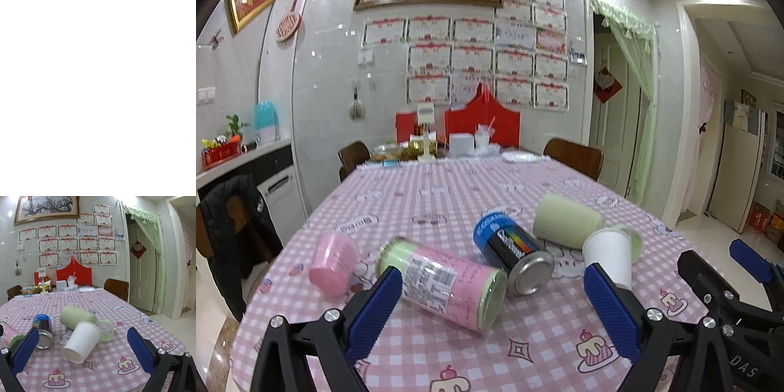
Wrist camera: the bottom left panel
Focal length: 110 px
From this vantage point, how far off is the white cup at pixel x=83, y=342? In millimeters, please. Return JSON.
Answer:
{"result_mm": 217}
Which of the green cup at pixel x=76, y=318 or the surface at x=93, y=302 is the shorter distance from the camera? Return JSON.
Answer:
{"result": "green cup at pixel x=76, y=318"}
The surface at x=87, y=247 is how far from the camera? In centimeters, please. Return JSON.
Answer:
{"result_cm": 140.5}
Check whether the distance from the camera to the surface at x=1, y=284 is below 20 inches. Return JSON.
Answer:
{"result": false}
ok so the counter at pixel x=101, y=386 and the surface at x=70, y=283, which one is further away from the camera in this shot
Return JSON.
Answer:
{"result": "surface at x=70, y=283"}
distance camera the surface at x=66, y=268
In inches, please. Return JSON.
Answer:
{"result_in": 46.8}
